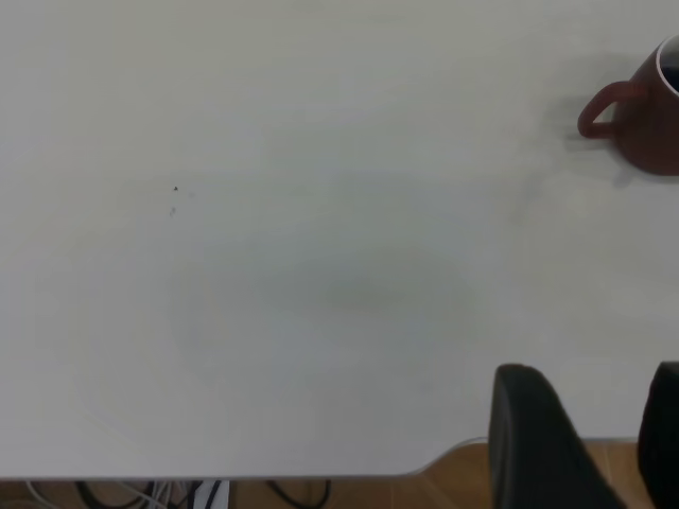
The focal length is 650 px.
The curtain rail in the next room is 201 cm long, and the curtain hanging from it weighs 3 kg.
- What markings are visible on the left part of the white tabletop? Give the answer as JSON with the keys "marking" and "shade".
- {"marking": "small specks", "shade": "dark"}
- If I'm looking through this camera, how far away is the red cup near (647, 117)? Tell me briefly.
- That's 51.8 centimeters.
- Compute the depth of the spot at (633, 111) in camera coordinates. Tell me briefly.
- 53.1 centimeters from the camera.
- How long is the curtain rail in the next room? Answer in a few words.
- 201 cm long
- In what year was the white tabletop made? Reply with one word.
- Unknown
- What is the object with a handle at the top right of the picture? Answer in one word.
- Mug
